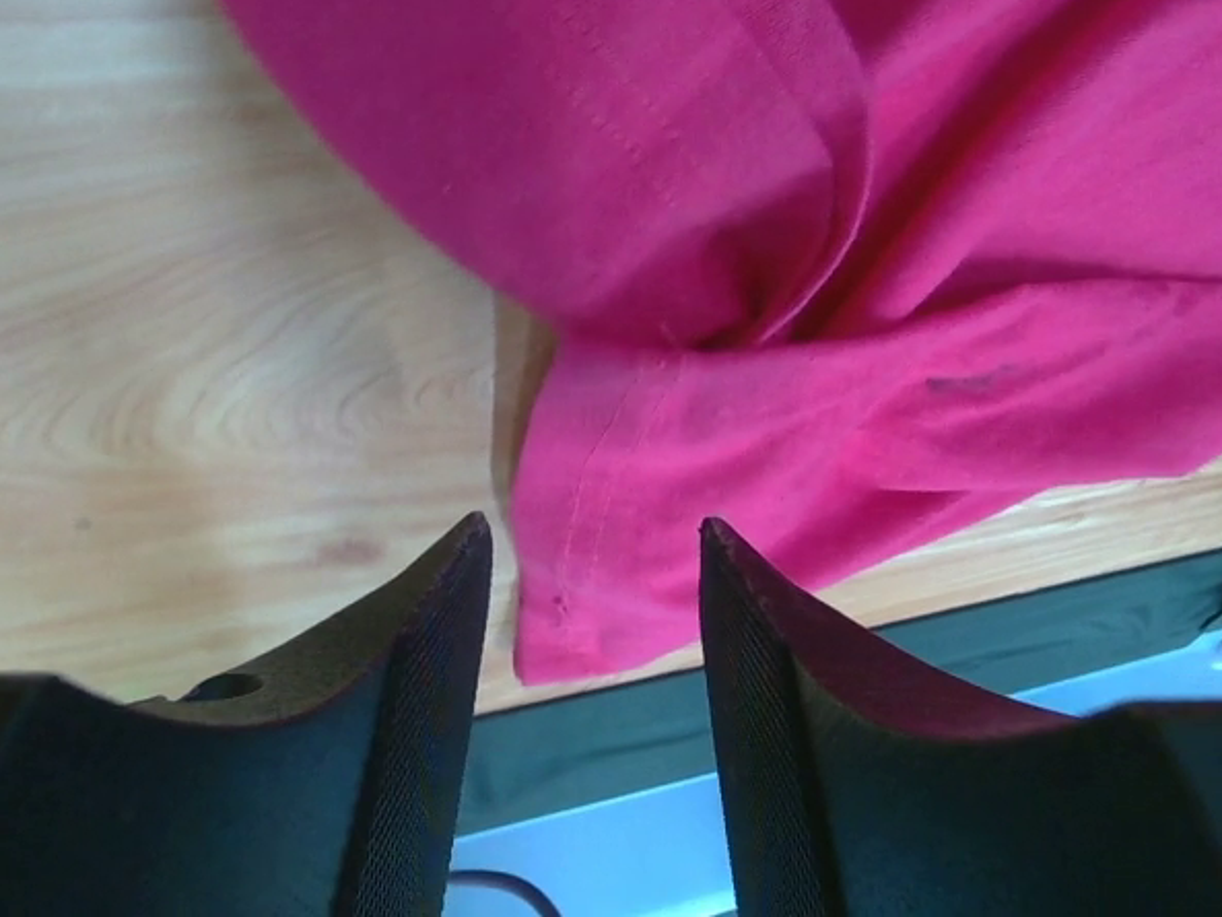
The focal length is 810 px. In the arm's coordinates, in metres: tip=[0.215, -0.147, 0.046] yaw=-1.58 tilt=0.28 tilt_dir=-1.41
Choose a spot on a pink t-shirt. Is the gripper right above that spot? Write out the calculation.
Pink t-shirt: at (600, 114)
Going straight down, the gripper lands at: (555, 422)
Offset right in the picture ≈ 0.008 m
Offset up in the picture ≈ 0.069 m
Picture right, in the arm's axes = (cos(yaw), sin(yaw)) = (cos(-1.58), sin(-1.58)) = (-0.009, -1.000)
Picture up, in the arm's axes = (-sin(yaw), cos(yaw)) = (1.000, -0.009)
Move = offset right × picture right + offset up × picture up = 0.008 × (-0.009, -1.000) + 0.069 × (1.000, -0.009) = (0.069, -0.009) m
New position = tip + move = (0.215, -0.147) + (0.069, -0.009) = (0.284, -0.156) m
Distance to move = √(0.069² + (-0.009)²) = 0.070 m
Lined up (within 0.02 m)? 0.070 ≥ 0.02, so no
